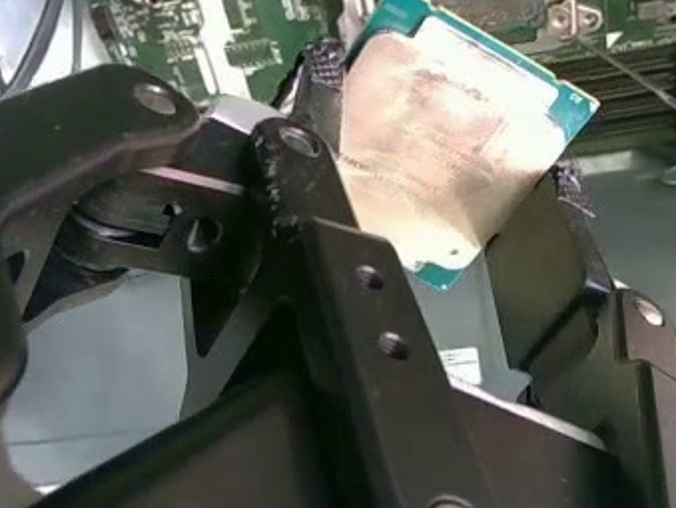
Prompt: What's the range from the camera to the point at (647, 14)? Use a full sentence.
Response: Along the camera's viewing axis, the point at (647, 14) is 28.5 cm out.

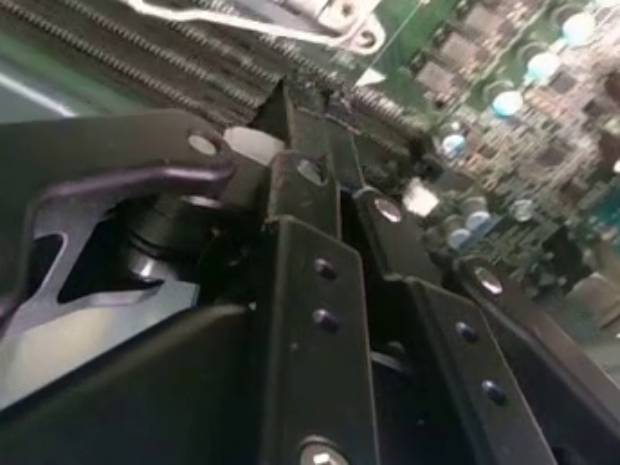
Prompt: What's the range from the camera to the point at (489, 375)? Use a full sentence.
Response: Along the camera's viewing axis, the point at (489, 375) is 9.0 cm out.

